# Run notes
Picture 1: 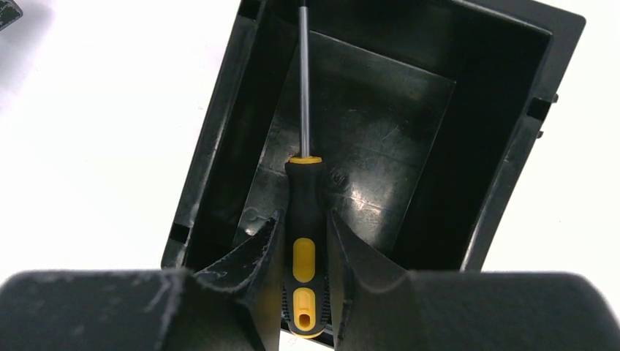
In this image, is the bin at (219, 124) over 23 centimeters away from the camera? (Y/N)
N
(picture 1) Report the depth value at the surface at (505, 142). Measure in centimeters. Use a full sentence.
The surface at (505, 142) appears at a camera distance of 11.6 centimeters.
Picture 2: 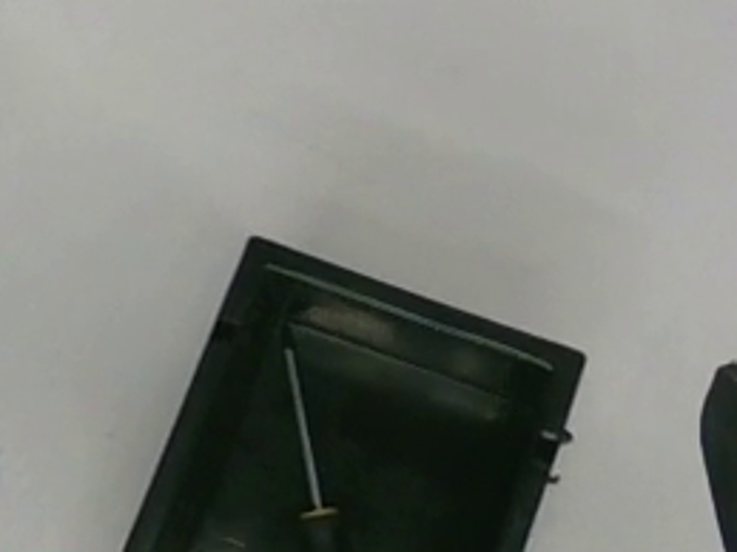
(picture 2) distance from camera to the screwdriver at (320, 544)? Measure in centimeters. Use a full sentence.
The depth at the screwdriver at (320, 544) is 45.0 centimeters.
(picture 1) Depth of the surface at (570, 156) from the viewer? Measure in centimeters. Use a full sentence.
Relative to the camera, the surface at (570, 156) sits at a depth of 19.0 centimeters.
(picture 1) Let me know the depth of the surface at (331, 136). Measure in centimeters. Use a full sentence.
The z-distance from the camera to the surface at (331, 136) is 18.9 centimeters.
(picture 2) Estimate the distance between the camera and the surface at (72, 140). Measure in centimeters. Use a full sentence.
The z-distance from the camera to the surface at (72, 140) is 49.7 centimeters.
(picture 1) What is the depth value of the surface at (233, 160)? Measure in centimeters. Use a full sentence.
The camera is separated from the surface at (233, 160) by 14.5 centimeters.
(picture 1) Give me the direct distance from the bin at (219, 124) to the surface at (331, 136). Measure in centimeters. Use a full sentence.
The distance separating the bin at (219, 124) and the surface at (331, 136) is roughly 8.4 centimeters.
